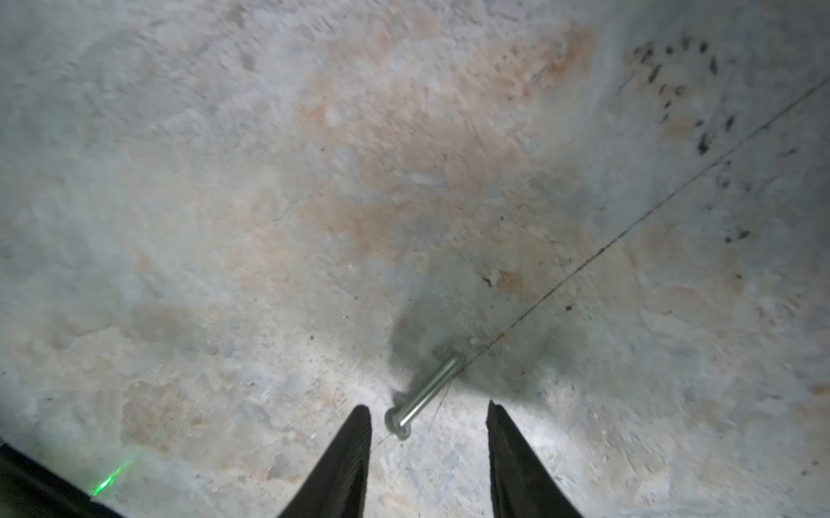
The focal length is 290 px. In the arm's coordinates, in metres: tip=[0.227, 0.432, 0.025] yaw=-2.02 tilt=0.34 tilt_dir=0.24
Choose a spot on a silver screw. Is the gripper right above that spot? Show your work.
Silver screw: pixel (402, 414)
Spot straight below the gripper: (430, 389)
Gap right in the image ≈ -0.011 m
Gap up in the image ≈ -0.013 m
Image right, in the arm's axes = (cos(yaw), sin(yaw)) = (cos(-2.02), sin(-2.02)) = (-0.434, -0.901)
Image up, in the arm's axes = (-sin(yaw), cos(yaw)) = (0.901, -0.434)
Move = gap right × image right + gap up × image up = -0.011 × (-0.434, -0.901) + (-0.013) × (0.901, -0.434) = (-0.007, 0.016) m
Target = tip + move = (0.227, 0.432) + (-0.007, 0.016) = (0.220, 0.448) m
Length of the move = √((-0.007)² + 0.016²) = 0.017 m
Lined up (within 0.02 m)? 0.017 < 0.02, so yes
